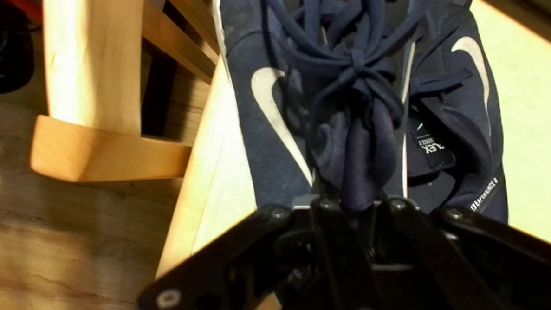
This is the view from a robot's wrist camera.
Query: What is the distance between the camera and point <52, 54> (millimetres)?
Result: About 178 millimetres.
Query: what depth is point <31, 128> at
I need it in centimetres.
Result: It's about 117.8 centimetres away.
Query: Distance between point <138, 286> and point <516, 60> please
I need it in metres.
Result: My estimate is 1.285 metres.
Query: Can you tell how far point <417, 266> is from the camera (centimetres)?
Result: 9.1 centimetres.
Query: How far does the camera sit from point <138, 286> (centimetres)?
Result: I'd say 122.3 centimetres.
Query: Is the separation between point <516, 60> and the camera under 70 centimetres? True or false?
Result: true
